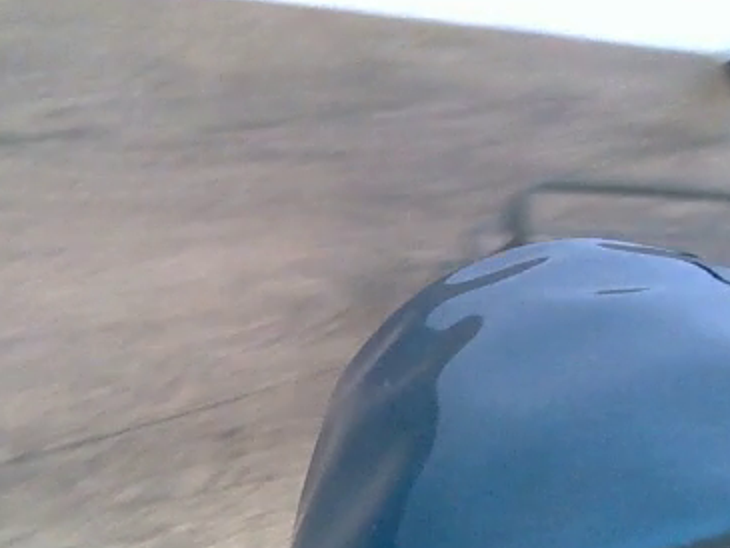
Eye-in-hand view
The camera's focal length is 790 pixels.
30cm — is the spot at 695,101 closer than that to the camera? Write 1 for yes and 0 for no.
0
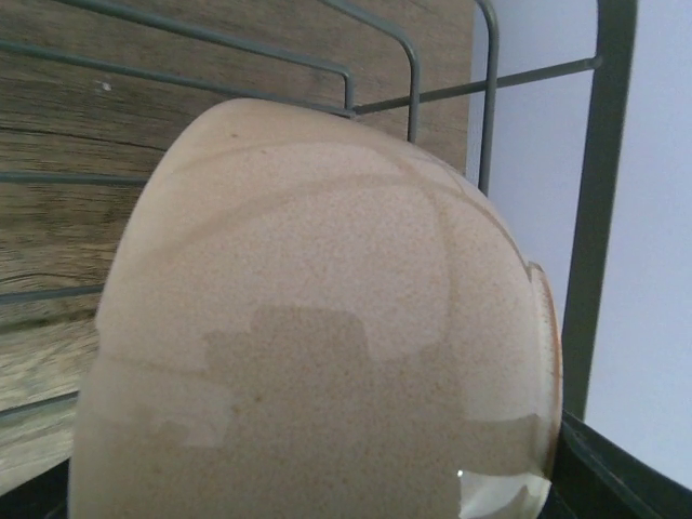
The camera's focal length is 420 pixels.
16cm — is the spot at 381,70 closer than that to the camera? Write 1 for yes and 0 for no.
0
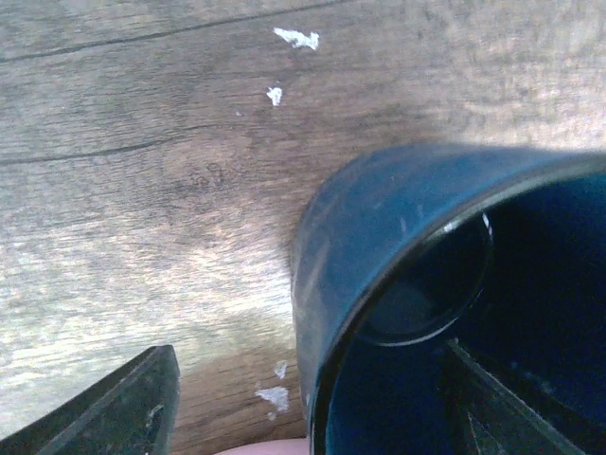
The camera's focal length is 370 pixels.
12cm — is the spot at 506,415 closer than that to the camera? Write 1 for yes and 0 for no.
1
